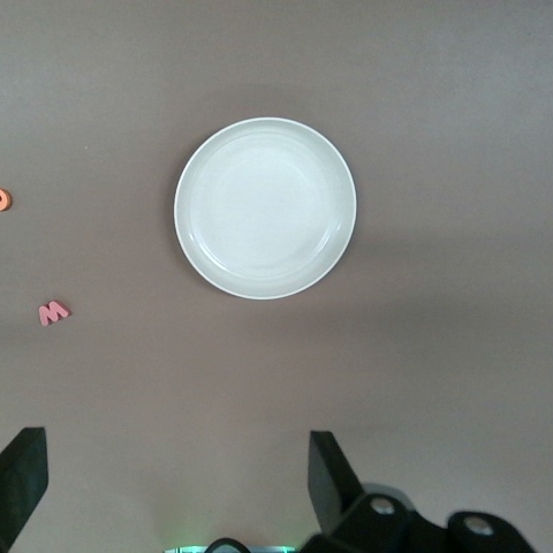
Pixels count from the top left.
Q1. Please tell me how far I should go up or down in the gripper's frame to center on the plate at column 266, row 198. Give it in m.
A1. up: 0.109

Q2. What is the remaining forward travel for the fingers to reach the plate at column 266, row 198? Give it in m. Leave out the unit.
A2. 0.350

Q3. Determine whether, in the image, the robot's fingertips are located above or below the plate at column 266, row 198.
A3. Below

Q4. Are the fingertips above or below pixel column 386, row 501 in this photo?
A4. Above

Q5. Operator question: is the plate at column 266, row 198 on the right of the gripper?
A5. Yes

